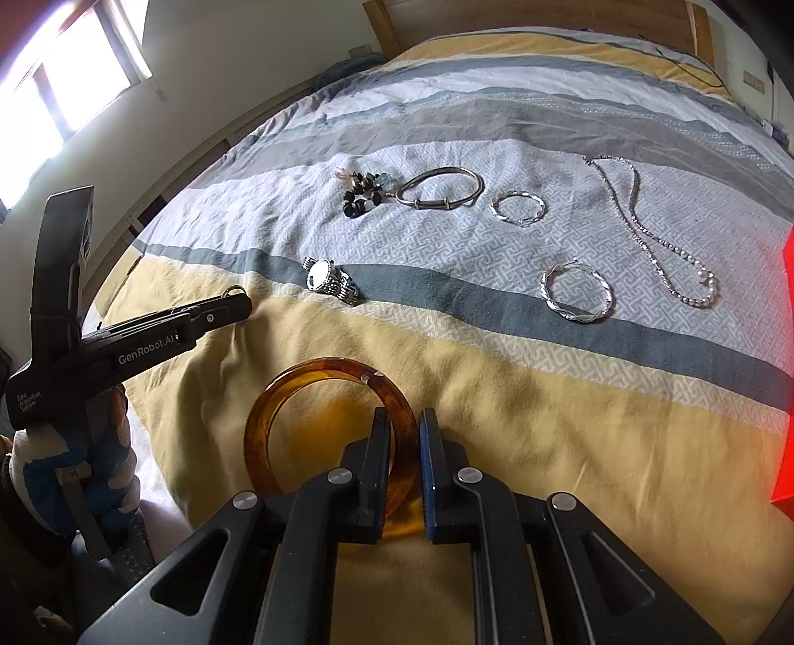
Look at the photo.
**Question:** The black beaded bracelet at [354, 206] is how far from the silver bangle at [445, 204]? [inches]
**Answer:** approximately 3.0 inches

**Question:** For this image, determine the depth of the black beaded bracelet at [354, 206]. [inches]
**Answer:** approximately 9.1 inches

